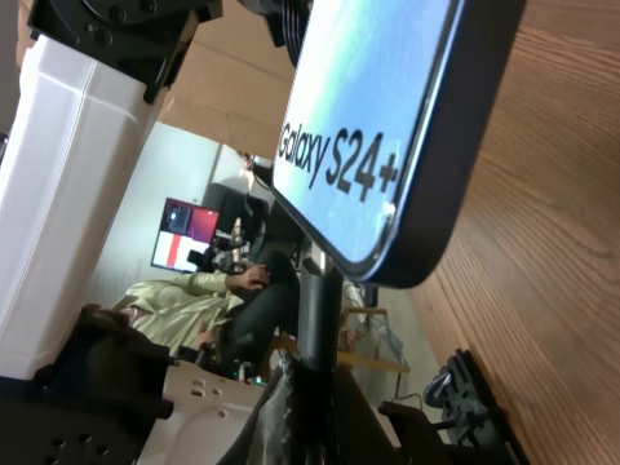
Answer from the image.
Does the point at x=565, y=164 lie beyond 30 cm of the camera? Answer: yep
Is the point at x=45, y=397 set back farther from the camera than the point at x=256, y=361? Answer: nope
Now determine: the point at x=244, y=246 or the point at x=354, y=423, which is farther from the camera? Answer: the point at x=244, y=246
